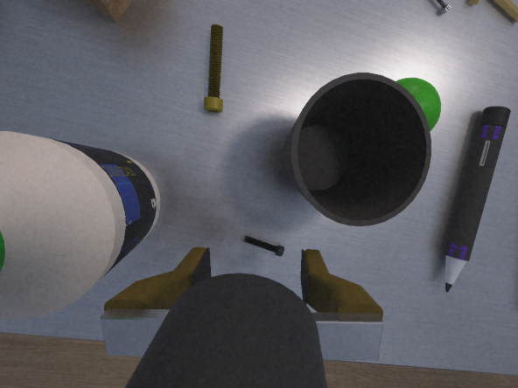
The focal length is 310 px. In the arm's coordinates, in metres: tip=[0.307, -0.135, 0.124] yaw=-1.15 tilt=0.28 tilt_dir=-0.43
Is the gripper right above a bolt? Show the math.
Bolt: at (265, 245)
Where the gripper would land: (245, 240)
Gap right in the image ≈ 0.014 m
Gap up in the image ≈ -0.003 m
Image right, in the arm's axes = (cos(yaw), sin(yaw)) = (cos(-1.15), sin(-1.15)) = (0.408, -0.913)
Image up, in the arm's axes = (-sin(yaw), cos(yaw)) = (0.913, 0.408)
Move = gap right · image right + gap up · image up = 0.014 · (0.408, -0.913) + (-0.003) · (0.913, 0.408) = (0.003, -0.014) m
New position = tip + move = (0.307, -0.135) + (0.003, -0.014) = (0.310, -0.149) m
Distance to move = √(0.003² + (-0.014)²) = 0.014 m
Lined up (within 0.02 m)? 0.014 < 0.02, so yes
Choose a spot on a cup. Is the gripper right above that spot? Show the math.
Cup: at (359, 149)
Where the gripper would land: (245, 240)
Gap right in the image ≈ 0.076 m
Gap up in the image ≈ 0.065 m
Image right, in the arm's axes = (cos(yaw), sin(yaw)) = (cos(-1.15), sin(-1.15)) = (0.408, -0.913)
Image up, in the arm's axes = (-sin(yaw), cos(yaw)) = (0.913, 0.408)
Move = gap right · image right + gap up · image up = 0.076 · (0.408, -0.913) + 0.065 · (0.913, 0.408) = (0.090, -0.043) m
New position = tip + move = (0.307, -0.135) + (0.090, -0.043) = (0.397, -0.178) m
Distance to move = √(0.090² + (-0.043)²) = 0.100 m
Lined up (within 0.02 m)? 0.100 ≥ 0.02, so no
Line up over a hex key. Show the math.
Hex key: at (507, 9)
Where the gripper would land: (245, 240)
Gap right in the image ≈ 0.200 m
Gap up in the image ≈ 0.178 m
Image right, in the arm's axes = (cos(yaw), sin(yaw)) = (cos(-1.15), sin(-1.15)) = (0.408, -0.913)
Image up, in the arm's axes = (-sin(yaw), cos(yaw)) = (0.913, 0.408)
Move = gap right · image right + gap up · image up = 0.200 · (0.408, -0.913) + 0.178 · (0.913, 0.408) = (0.244, -0.110) m
New position = tip + move = (0.307, -0.135) + (0.244, -0.110) = (0.551, -0.245) m
Distance to move = √(0.244² + (-0.110)²) = 0.268 m
Already lined up (within 0.02 m)? 0.268 ≥ 0.02, so no
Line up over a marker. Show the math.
Marker: at (474, 190)
Where the gripper would land: (245, 240)
Gap right in the image ≈ 0.176 m
Gap up in the image ≈ 0.038 m
Image right, in the arm's axes = (cos(yaw), sin(yaw)) = (cos(-1.15), sin(-1.15)) = (0.408, -0.913)
Image up, in the arm's axes = (-sin(yaw), cos(yaw)) = (0.913, 0.408)
Move = gap right · image right + gap up · image up = 0.176 · (0.408, -0.913) + 0.038 · (0.913, 0.408) = (0.107, -0.145) m
New position = tip + move = (0.307, -0.135) + (0.107, -0.145) = (0.414, -0.280) m
Distance to move = √(0.107² + (-0.145)²) = 0.180 m
Already lined up (within 0.02 m)? 0.180 ≥ 0.02, so no
